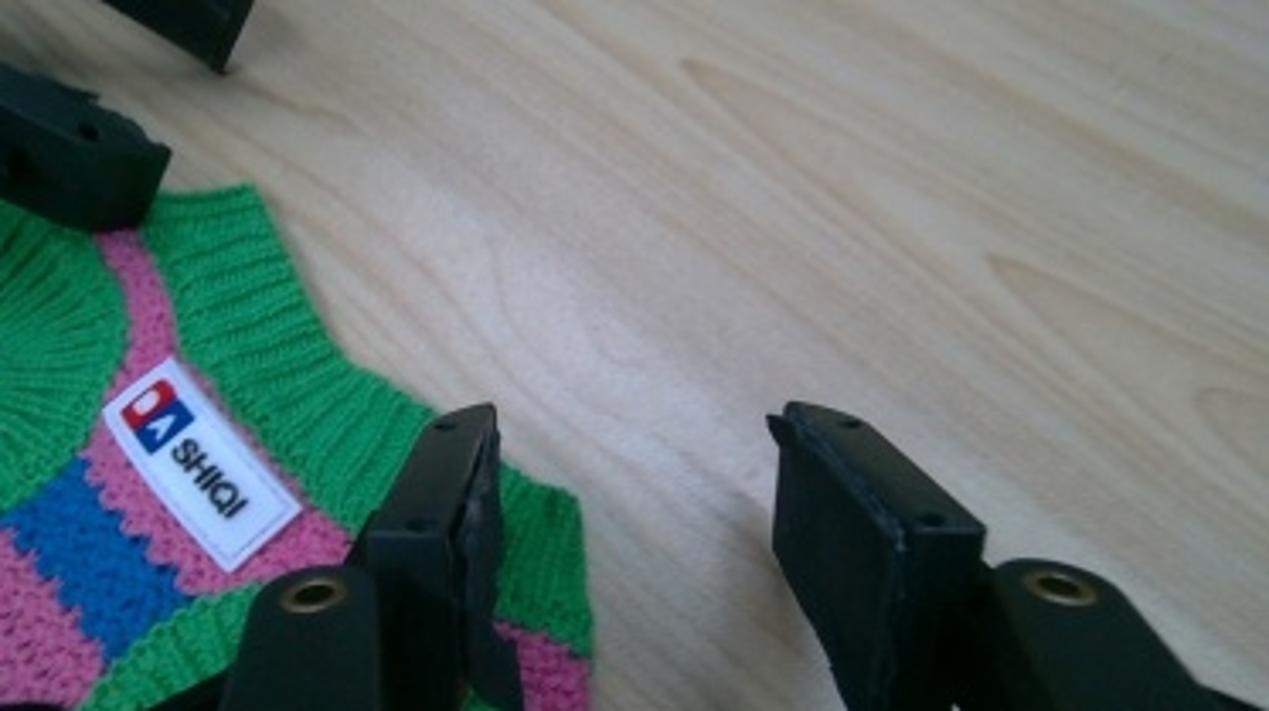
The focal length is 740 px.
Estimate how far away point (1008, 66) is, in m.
0.16
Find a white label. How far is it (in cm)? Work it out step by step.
Location: (205, 464)
Edges: (157, 499), (240, 429)
Size in pixels = sqrt((240 - 157)^2 + (499 - 429)^2) = 109 px
True size ≈ 1.6 cm
Depth = focal length * true size / size in pixels = 740 * 1.6 / 109 = 10.9 cm
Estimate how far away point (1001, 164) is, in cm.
14.7
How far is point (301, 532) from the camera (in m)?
0.11
